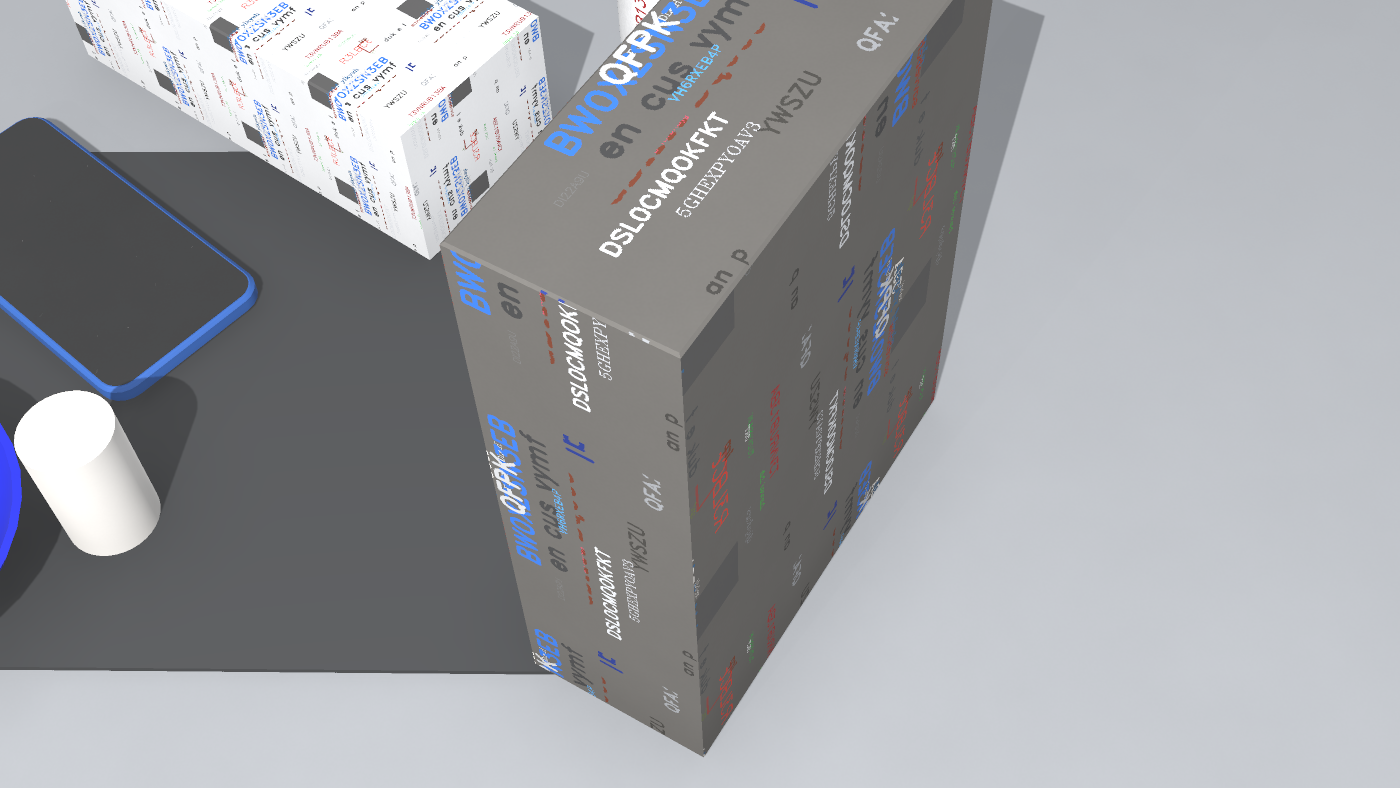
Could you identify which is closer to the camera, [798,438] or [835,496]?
[798,438]

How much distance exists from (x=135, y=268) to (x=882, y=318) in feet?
1.021

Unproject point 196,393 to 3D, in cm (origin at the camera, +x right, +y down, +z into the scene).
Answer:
(-18.6, 0.0, 63.2)

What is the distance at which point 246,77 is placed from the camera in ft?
2.152

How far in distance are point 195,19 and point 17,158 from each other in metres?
0.107

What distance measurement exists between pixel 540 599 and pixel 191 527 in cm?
15.3

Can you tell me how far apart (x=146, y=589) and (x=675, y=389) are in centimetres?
28.2

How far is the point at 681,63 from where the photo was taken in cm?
42.3

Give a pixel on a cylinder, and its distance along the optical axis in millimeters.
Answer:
(88, 472), 554 millimeters

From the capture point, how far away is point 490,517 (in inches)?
23.51

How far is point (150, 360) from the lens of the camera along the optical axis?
0.631 metres

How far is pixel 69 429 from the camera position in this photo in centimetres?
55.9

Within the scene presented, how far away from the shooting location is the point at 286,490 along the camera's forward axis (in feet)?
1.988

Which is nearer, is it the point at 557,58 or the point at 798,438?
the point at 798,438

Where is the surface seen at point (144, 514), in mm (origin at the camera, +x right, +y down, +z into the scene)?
(-192, 42, 589)

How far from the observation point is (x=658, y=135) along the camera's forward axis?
40.9 centimetres

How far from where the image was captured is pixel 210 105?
69.5 centimetres

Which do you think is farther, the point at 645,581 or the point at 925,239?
the point at 925,239
